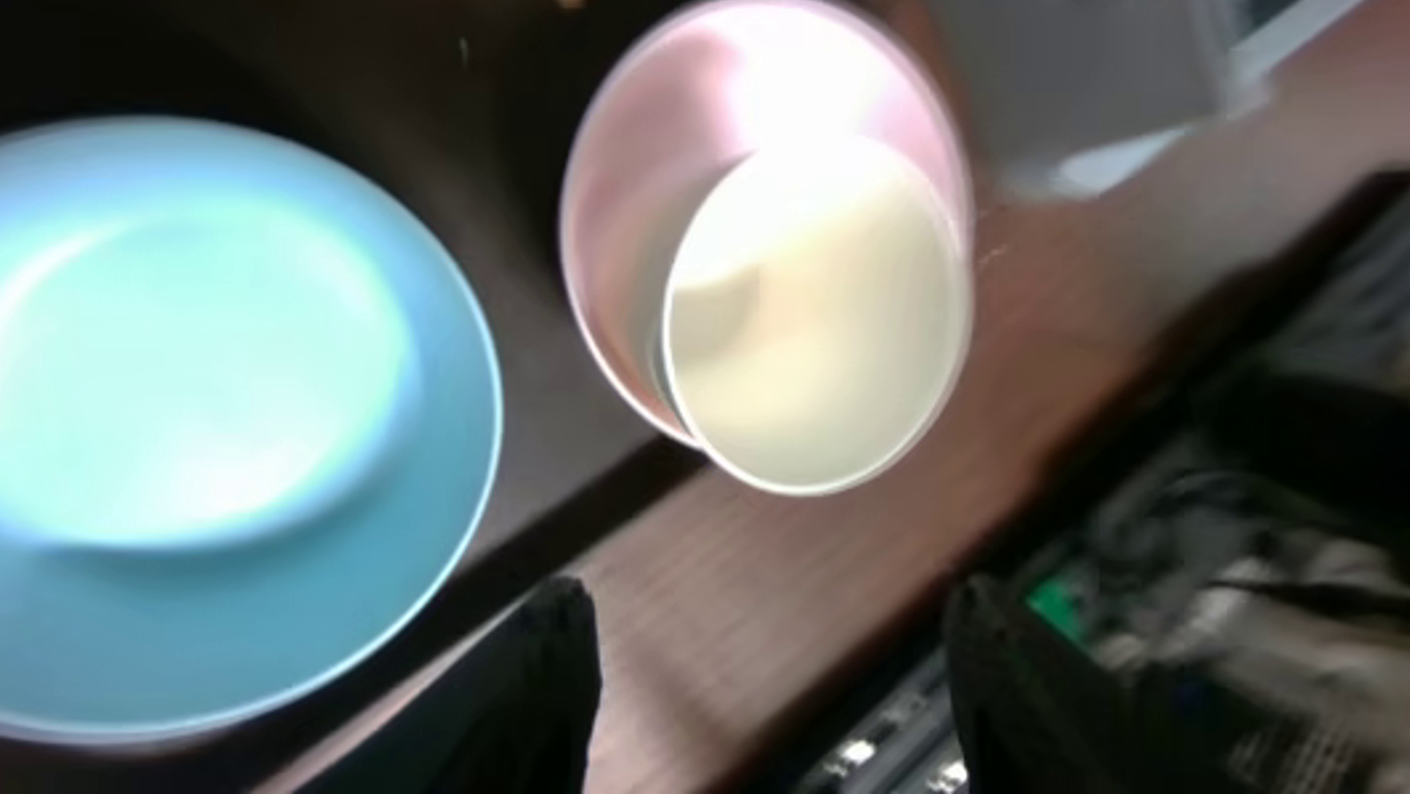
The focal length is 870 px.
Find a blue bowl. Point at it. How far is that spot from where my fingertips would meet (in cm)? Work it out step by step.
Where the fingertips would meet: at (757, 622), depth ≈ 9.5 cm
Blue bowl: at (208, 367), depth ≈ 19.9 cm
Forward = object depth - fingertip depth = 19.9 - 9.5 = 10.4 cm
Right of the fingertips ≈ -12.9 cm
Down from the fingertips ≈ -2.2 cm
Total distance = √(forward² + right² + down²) = √(10.4² + (-12.9)² + (-2.2)²) = 16.7 cm
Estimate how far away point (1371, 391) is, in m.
0.309
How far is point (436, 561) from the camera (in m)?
0.190
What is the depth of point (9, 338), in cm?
17.9
